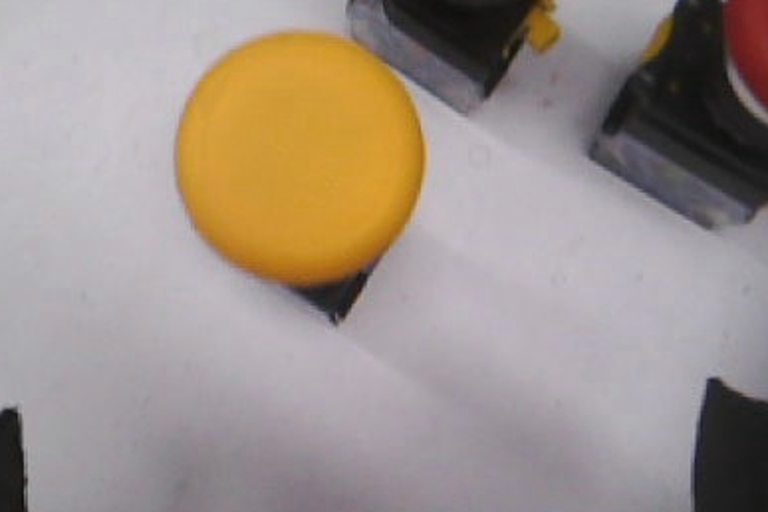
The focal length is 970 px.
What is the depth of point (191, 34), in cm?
22.6
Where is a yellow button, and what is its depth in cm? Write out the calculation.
Position in the image: (298, 139)
Opposite edges: (300, 32), (300, 284)
Apparent span = 284 - 32 = 252 px
Actual span: about 3.9 cm
Distance = focal length * actual span / apparent span = 970 * 3.9 / 252 = 15.0 cm
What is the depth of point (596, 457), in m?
0.216
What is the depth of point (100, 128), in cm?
22.1
